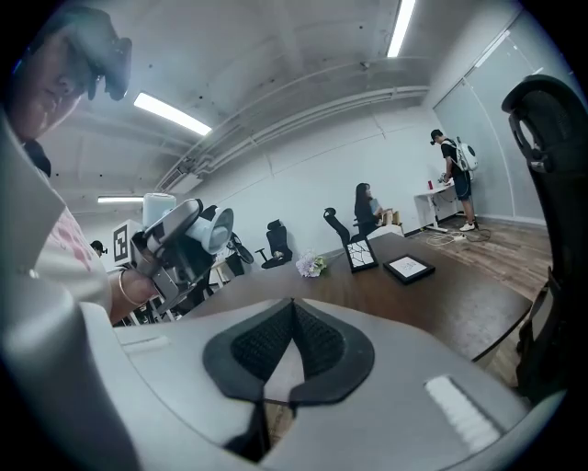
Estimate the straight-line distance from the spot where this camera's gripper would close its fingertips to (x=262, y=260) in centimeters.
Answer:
310.7

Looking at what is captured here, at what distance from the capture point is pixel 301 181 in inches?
108.41

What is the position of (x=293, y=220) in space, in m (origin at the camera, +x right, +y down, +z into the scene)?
(-0.006, -0.212, 2.874)

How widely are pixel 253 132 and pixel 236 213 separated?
189.5 centimetres

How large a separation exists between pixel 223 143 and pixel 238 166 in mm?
641

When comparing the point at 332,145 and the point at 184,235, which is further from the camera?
the point at 332,145

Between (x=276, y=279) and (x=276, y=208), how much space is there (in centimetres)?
232.5

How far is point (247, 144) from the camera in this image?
8.008 feet

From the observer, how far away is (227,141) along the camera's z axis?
2.680 meters

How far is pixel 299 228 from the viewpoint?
9.368 feet

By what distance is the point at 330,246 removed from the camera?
2.731 m

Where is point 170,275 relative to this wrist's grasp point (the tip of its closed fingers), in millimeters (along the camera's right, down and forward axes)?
(-180, 15, 59)

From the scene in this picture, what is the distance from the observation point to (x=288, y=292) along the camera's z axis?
57.0cm

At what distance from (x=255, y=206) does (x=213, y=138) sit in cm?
180.7

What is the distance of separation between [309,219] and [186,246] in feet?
8.712

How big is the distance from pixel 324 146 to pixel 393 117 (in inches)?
67.01

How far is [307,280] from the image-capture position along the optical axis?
61.9cm

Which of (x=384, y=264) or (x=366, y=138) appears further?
(x=366, y=138)

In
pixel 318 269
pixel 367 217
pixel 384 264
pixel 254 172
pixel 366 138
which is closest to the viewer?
pixel 384 264

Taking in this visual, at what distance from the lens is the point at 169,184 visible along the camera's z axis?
107.06 inches

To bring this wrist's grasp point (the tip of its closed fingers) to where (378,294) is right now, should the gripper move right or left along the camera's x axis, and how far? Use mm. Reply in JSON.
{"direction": "right", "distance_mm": 248}

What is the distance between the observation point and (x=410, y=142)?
6.730ft

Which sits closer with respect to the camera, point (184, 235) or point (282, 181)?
point (184, 235)

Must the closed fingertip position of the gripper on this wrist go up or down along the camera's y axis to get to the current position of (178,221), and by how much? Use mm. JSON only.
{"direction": "up", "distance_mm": 66}

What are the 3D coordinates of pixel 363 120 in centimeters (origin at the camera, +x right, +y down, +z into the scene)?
(144.6, -227.9, 228.3)

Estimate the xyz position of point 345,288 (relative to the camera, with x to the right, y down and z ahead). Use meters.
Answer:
(0.179, 0.199, 0.443)

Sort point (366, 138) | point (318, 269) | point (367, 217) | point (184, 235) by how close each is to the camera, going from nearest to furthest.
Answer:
1. point (184, 235)
2. point (318, 269)
3. point (367, 217)
4. point (366, 138)
